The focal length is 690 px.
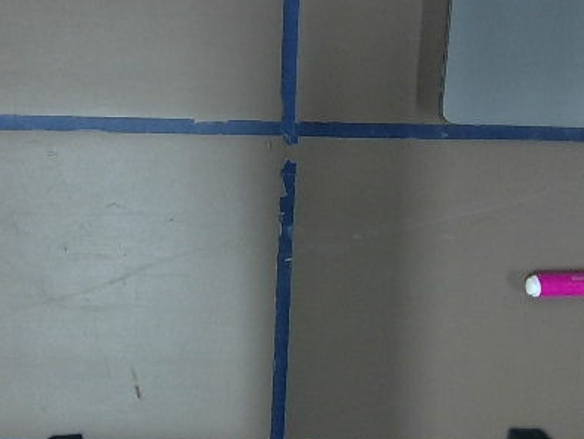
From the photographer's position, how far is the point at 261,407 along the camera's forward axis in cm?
51.2

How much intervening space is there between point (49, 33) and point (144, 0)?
0.066 m

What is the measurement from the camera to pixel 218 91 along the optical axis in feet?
1.481

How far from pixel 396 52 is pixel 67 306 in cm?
28.6

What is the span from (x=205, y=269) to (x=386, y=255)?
0.418 ft

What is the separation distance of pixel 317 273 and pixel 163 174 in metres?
0.129

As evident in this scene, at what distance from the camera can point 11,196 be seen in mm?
457

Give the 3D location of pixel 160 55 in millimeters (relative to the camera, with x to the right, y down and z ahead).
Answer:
(-86, -107, 443)

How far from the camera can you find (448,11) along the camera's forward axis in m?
0.450

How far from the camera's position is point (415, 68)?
0.459m

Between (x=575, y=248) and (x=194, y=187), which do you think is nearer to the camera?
(x=194, y=187)

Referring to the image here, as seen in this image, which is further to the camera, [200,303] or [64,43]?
[200,303]

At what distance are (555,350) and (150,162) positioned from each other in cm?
32.2

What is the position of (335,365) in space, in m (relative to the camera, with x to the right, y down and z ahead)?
(0.031, 0.106, 0.508)

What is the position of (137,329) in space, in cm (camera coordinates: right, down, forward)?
(-11.1, 7.9, 48.9)

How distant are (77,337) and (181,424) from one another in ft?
0.333

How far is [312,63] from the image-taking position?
45.2 centimetres

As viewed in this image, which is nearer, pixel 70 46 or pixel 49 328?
pixel 70 46

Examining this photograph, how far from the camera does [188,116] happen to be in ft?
1.490

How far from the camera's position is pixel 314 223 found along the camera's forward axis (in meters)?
0.480

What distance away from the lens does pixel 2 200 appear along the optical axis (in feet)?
1.502
